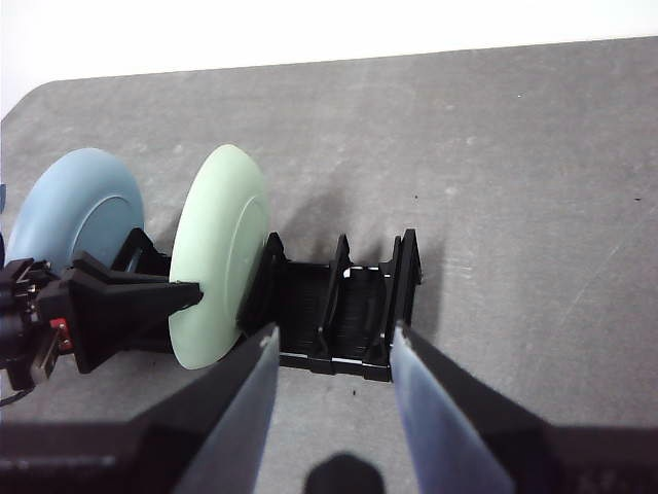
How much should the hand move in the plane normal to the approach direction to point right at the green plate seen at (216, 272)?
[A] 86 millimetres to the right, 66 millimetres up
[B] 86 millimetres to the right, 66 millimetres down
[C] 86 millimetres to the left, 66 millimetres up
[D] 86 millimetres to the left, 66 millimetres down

[D]

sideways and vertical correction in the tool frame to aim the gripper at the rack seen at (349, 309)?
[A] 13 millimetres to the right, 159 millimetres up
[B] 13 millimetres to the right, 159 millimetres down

[B]

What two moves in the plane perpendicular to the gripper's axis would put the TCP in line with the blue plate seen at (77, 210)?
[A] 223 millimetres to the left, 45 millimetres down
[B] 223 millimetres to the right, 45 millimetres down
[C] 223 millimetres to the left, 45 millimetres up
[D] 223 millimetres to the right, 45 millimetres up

[A]

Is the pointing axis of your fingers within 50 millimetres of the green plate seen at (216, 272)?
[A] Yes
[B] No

[B]

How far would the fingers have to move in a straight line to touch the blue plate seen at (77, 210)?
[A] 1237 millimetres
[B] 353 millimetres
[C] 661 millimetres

[B]

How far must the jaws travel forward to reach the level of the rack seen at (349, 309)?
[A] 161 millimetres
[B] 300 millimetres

[B]

